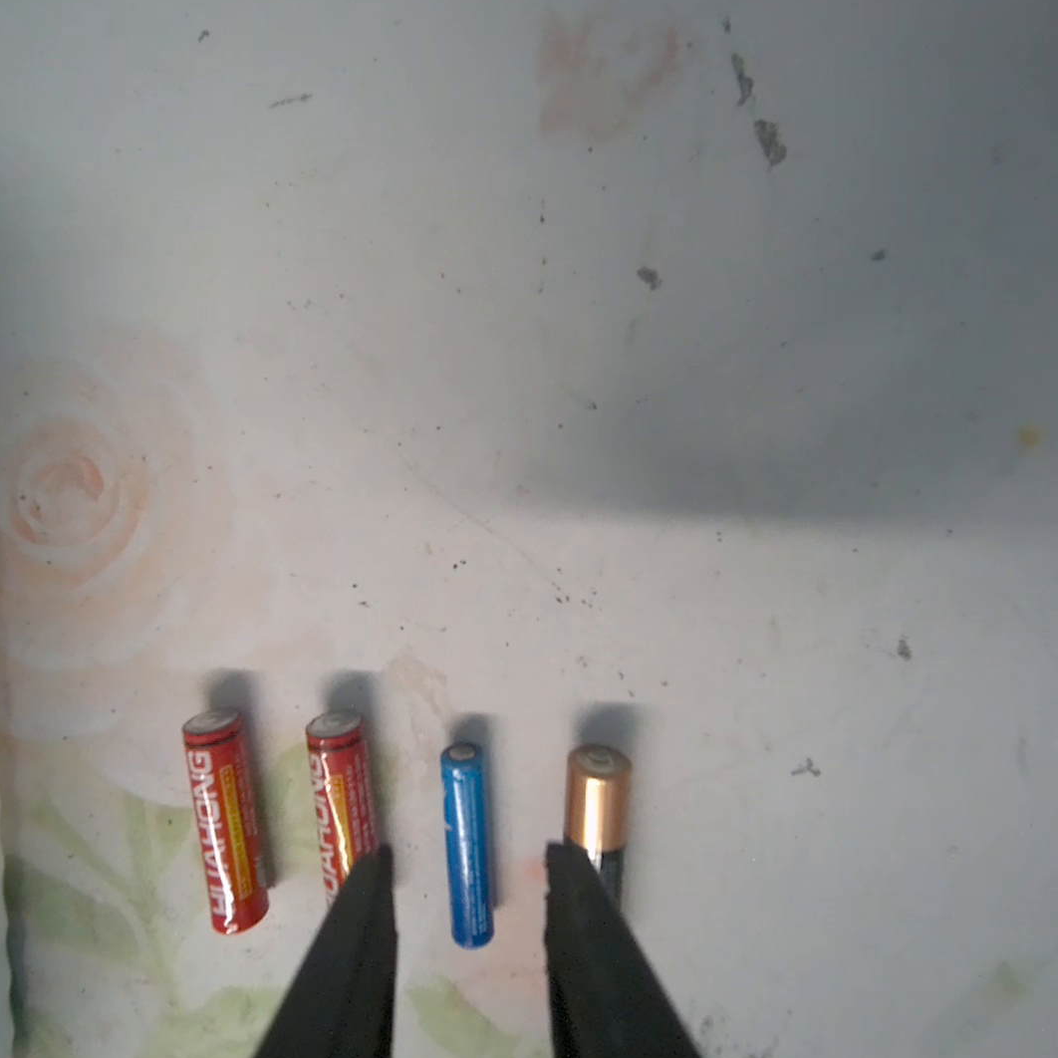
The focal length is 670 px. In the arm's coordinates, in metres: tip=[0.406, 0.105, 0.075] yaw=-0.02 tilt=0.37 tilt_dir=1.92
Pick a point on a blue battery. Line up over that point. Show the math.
Blue battery: pixel (466, 809)
Going straight down, the gripper lands at: (487, 685)
Error right in the image ~ -0.003 m
Error up in the image ~ -0.025 m
Image right, in the arm's axes = (cos(yaw), sin(yaw)) = (cos(-0.02), sin(-0.02)) = (1.000, -0.020)
Image up, in the arm's axes = (-sin(yaw), cos(yaw)) = (0.020, 1.000)
Move = error right * image right + error up * image up = -0.003 * (1.000, -0.020) + (-0.025) * (0.020, 1.000) = (-0.004, -0.025) m
Goal = tip + move = (0.406, 0.105) + (-0.004, -0.025) = (0.402, 0.080) m
Distance to move = sqrt((-0.004)**2 + (-0.025)**2) = 0.025 m
Already lined up (within 0.02 m)? 0.025 >= 0.02, so no
